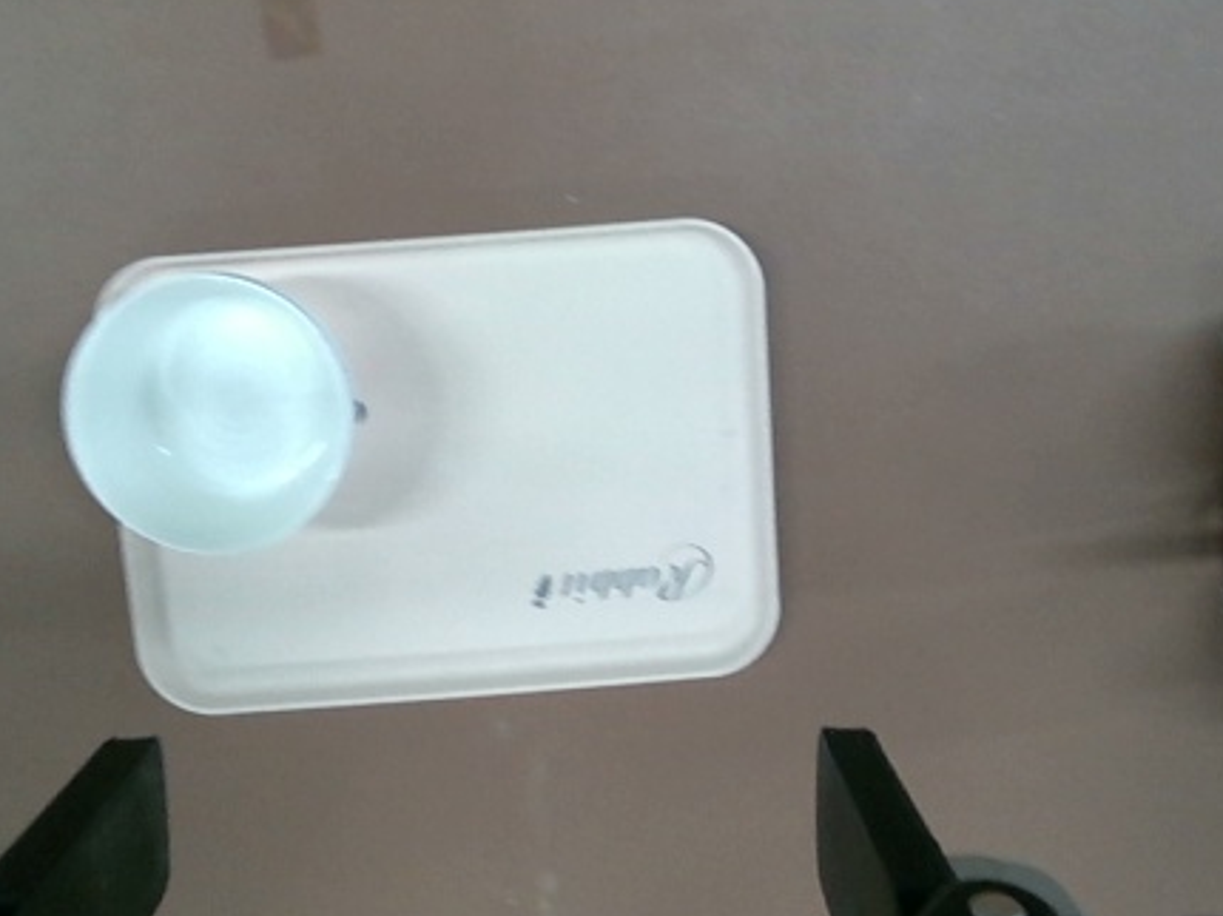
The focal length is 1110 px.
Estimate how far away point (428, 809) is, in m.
0.551
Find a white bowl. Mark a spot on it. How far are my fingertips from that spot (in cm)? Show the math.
Where the fingertips would meet: at (497, 753), depth ≈ 16.4 cm
White bowl: at (206, 393), depth ≈ 50.2 cm
Ahead = object depth - fingertip depth = 50.2 - 16.4 = 33.8 cm
Right of the fingertips ≈ -15.4 cm
Down from the fingertips ≈ -3.6 cm
Straight-line distance = √(ahead² + right² + down²) = √(33.8² + (-15.4)² + (-3.6)²) = 37.3 cm
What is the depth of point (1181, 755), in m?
0.557
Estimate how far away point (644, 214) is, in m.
0.514
